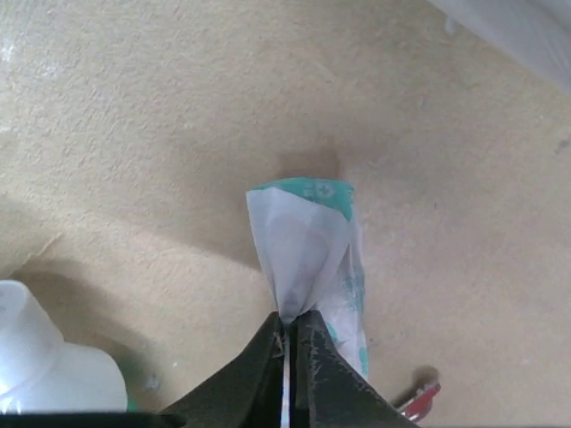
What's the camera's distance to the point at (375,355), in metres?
Close to 0.183 m.
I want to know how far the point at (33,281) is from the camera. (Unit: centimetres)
The depth is 15.9 cm.
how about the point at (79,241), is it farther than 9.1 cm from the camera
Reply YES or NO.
YES
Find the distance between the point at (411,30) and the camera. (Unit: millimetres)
Approximately 127 mm.
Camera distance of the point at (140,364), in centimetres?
It's roughly 17.8 cm from the lens.
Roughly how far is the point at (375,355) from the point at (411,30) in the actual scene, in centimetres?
I'd say 11.1 cm.
